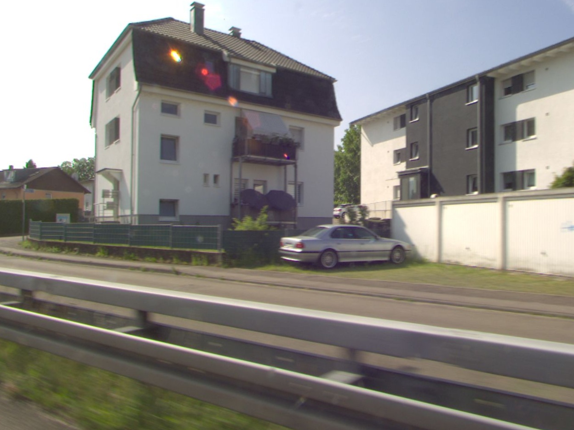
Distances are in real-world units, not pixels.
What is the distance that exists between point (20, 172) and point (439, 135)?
181 feet

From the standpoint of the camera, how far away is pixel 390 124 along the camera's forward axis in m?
37.1

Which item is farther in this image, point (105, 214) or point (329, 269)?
point (105, 214)

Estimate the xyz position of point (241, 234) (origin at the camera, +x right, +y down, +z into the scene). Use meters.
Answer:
(-1.61, 0.66, 16.49)

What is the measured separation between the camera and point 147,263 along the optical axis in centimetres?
1712

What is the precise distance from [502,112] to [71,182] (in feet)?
192

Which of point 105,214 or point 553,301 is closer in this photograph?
point 553,301

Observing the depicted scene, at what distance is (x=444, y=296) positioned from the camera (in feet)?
33.1

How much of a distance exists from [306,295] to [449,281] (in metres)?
4.06

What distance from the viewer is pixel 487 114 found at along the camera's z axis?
86.5 feet

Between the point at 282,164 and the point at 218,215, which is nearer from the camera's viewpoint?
the point at 218,215

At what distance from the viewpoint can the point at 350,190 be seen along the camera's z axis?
63195 mm

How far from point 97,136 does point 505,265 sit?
2659cm

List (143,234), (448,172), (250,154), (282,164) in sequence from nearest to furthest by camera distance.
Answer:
(143,234) < (250,154) < (282,164) < (448,172)

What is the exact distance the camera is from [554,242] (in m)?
12.1

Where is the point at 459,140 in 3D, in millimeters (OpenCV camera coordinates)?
(11224, -4681, 28277)

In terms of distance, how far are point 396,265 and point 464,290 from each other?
16.6 ft

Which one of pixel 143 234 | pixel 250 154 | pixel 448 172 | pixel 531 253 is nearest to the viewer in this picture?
pixel 531 253

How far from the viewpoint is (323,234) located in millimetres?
15133

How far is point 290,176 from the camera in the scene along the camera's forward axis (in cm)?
2723

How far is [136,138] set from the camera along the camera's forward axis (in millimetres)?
23268

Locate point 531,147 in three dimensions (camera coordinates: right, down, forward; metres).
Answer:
(13.86, -3.71, 24.25)

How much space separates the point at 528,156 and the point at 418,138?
29.6ft
